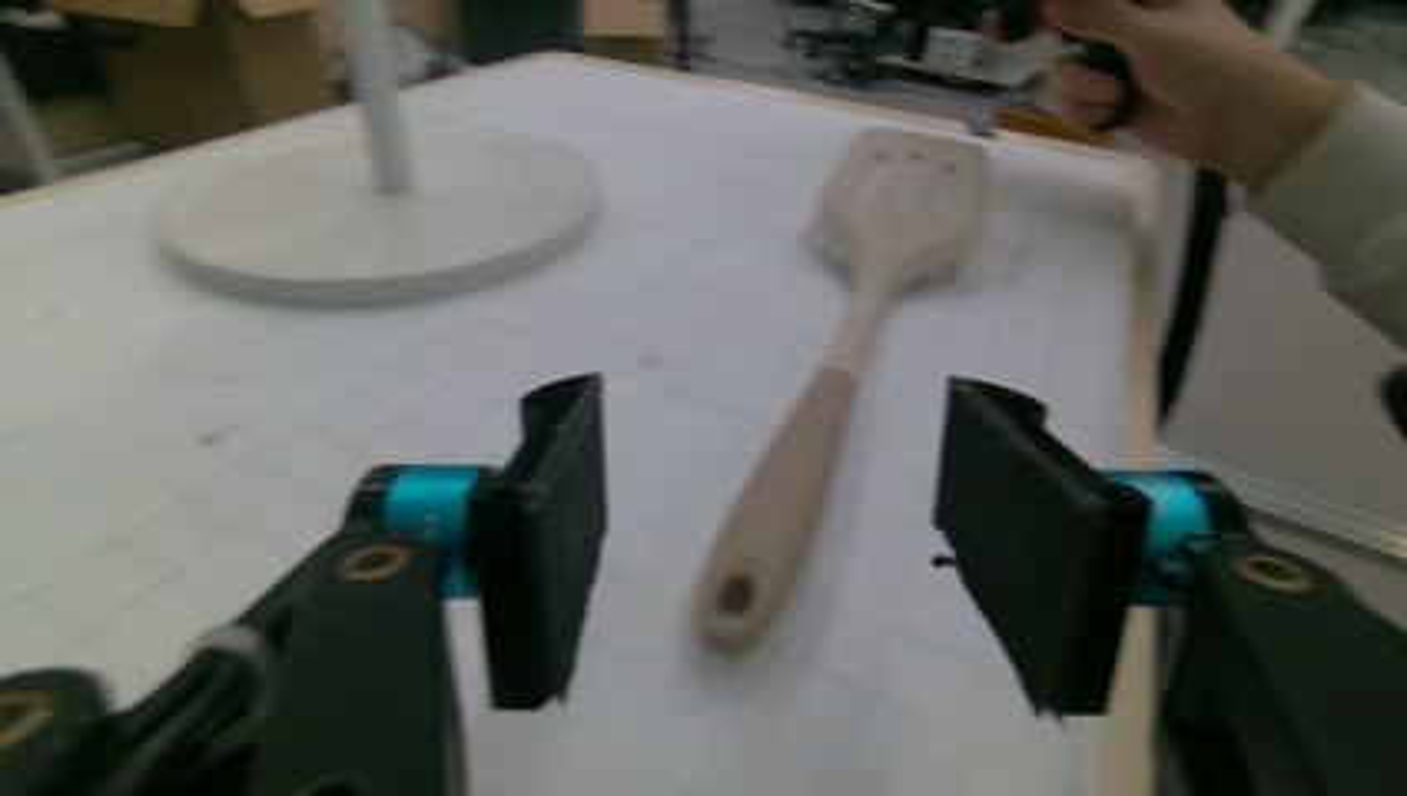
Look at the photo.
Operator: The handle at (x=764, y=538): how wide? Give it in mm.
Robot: 21 mm.
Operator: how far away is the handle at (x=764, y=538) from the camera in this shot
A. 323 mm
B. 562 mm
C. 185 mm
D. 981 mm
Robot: C.
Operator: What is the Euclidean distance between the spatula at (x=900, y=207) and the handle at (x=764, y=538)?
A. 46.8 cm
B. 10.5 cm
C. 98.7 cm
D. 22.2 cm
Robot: D.
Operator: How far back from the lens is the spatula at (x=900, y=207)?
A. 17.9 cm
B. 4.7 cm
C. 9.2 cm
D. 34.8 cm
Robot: D.
